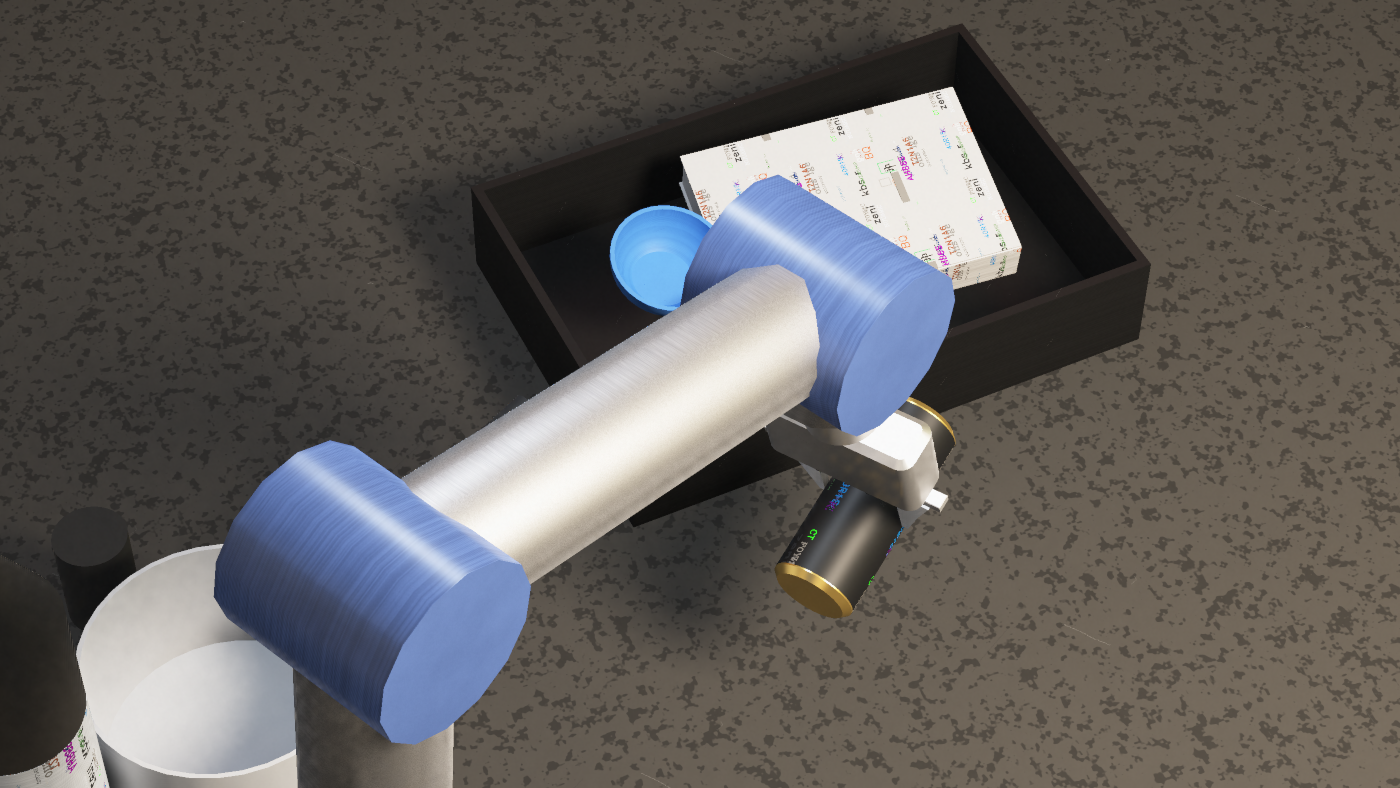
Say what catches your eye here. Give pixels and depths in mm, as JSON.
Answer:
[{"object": "bowl", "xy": [656, 255], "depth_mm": 2114}]

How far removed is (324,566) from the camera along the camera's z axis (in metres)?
1.415

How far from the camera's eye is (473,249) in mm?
2194

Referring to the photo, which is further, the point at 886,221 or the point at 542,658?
the point at 886,221

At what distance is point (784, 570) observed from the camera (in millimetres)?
1850

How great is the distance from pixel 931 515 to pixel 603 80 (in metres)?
0.464

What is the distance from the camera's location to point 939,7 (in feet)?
7.738

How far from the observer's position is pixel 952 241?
2.115 metres

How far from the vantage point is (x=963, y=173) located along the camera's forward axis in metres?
2.142

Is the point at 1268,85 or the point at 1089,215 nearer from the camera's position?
the point at 1089,215

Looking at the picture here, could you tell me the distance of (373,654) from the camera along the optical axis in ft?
4.592

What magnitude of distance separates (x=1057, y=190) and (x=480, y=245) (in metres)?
0.400

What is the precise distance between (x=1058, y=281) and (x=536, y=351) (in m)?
0.366

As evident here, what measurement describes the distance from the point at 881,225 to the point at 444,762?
2.320 feet

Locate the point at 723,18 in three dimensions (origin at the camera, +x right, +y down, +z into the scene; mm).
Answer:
(18, -281, 2350)

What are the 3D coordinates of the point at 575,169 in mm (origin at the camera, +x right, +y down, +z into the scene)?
(-85, -154, 2153)

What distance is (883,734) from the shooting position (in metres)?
1.929
